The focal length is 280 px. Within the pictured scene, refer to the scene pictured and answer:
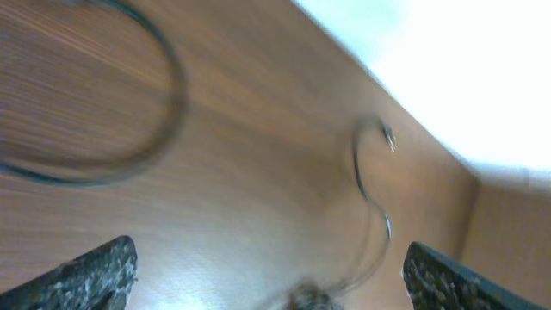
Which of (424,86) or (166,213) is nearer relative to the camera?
(166,213)

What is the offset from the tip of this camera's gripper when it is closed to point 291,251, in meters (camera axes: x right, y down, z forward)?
(0.022, 0.099, 0.288)

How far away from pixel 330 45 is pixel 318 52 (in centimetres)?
2.4

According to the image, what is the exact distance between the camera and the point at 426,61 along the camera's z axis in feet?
1.16

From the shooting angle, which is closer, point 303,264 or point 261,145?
point 261,145

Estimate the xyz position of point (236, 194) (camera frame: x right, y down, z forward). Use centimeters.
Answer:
(-4.4, 4.3, 30.9)

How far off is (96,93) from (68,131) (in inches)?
1.35

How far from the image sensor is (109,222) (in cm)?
22.9

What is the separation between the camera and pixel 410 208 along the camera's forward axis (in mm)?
631

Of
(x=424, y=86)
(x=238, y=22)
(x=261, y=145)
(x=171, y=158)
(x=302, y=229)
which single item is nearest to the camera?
(x=171, y=158)

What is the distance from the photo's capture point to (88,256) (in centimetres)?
7.4

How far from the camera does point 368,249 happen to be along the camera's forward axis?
0.53m

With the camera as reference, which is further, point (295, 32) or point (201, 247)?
point (295, 32)

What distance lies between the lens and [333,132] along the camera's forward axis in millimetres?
406

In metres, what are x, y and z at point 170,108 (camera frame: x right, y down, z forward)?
(-0.094, -0.042, 0.248)

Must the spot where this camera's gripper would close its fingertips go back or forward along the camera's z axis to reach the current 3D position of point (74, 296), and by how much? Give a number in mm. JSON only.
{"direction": "back", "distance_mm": 30}

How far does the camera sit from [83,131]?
20.9 centimetres

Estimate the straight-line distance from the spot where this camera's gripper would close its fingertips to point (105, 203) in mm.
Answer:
189

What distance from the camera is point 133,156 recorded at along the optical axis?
23.4cm

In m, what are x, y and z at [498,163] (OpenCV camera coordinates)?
(0.562, 0.020, 0.699)

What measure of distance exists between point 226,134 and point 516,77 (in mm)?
345

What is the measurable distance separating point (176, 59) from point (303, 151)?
0.19 m

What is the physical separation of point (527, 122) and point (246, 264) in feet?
1.56

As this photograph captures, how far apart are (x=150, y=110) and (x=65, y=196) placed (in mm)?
91

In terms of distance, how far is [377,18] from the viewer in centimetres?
29.8

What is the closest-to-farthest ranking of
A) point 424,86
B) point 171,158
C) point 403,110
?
point 171,158
point 424,86
point 403,110

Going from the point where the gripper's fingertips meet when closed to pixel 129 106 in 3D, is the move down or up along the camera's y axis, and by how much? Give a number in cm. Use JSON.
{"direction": "up", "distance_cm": 7.4}
